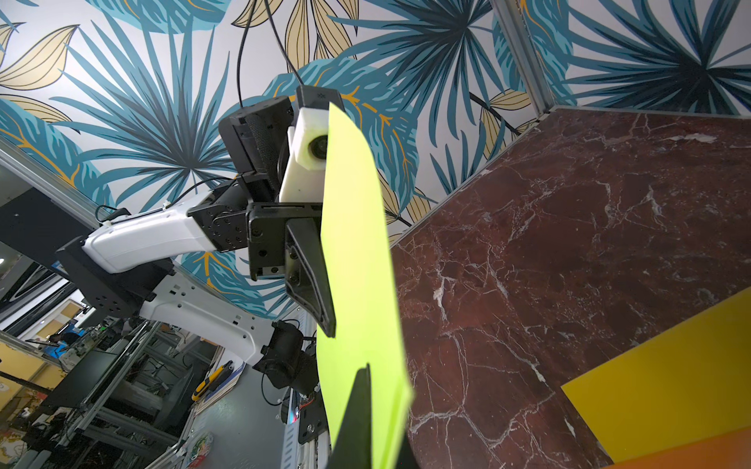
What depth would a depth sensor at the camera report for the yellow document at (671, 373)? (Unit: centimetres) 24.6 cm
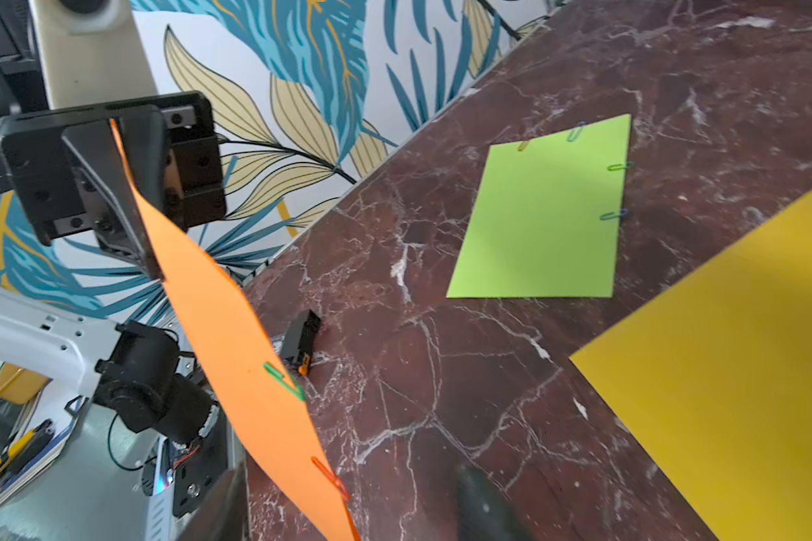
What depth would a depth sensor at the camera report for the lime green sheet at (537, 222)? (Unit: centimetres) 43.3 cm
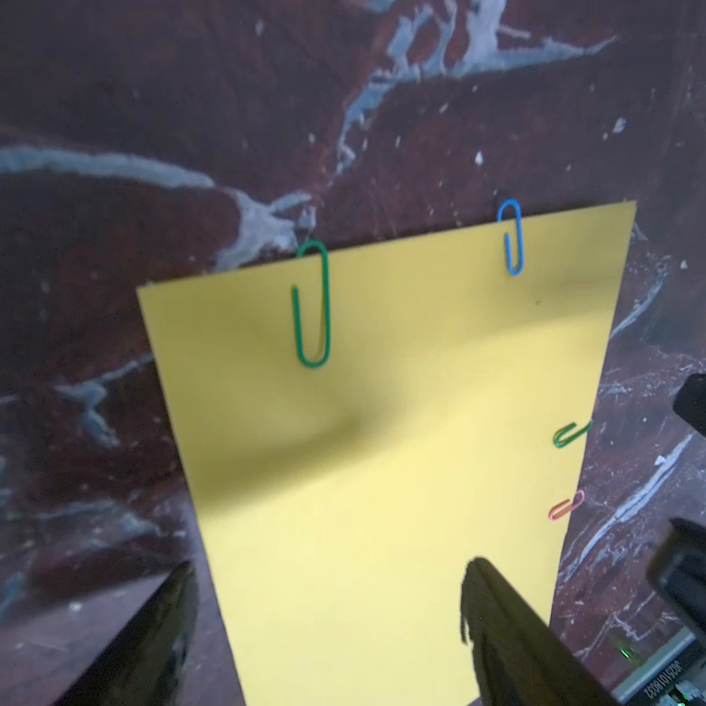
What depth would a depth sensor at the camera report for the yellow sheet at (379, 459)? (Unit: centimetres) 12.0 cm
